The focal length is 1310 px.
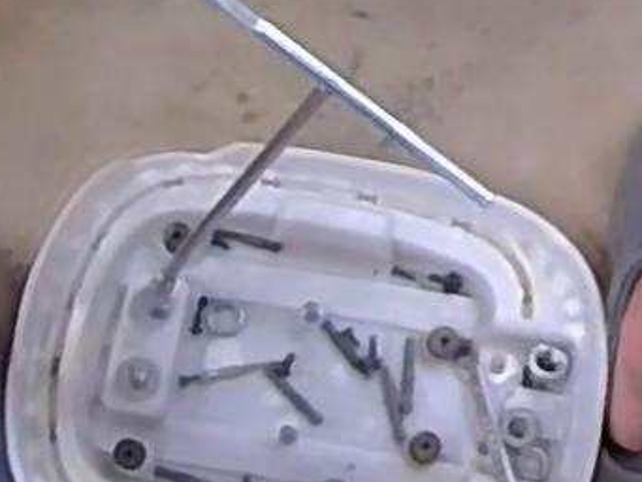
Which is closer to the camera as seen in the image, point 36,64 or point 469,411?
point 469,411

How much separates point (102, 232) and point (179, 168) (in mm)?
64

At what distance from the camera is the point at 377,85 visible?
2.954 ft

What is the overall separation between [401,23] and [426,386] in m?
0.260

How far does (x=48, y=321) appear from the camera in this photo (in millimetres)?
841

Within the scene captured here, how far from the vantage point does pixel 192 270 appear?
848mm

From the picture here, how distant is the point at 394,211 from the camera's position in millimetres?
851

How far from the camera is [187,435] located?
0.834 metres

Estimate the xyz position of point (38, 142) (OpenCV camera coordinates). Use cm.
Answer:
(-18.8, -6.6, 90.1)

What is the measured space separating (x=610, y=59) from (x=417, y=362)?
254 millimetres

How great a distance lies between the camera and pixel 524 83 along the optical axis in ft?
2.950

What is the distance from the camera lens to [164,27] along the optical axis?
917 millimetres

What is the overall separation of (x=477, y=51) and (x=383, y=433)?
27.7cm

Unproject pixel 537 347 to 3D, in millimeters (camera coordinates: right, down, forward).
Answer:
(137, 67, 825)

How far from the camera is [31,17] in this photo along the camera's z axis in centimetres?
93.3

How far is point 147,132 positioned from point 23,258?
0.381ft

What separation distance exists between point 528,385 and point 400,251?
0.392ft

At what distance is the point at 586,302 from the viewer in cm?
81.3

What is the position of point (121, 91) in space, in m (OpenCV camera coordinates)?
(-0.133, -0.100, 0.901)

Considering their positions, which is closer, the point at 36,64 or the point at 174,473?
the point at 174,473
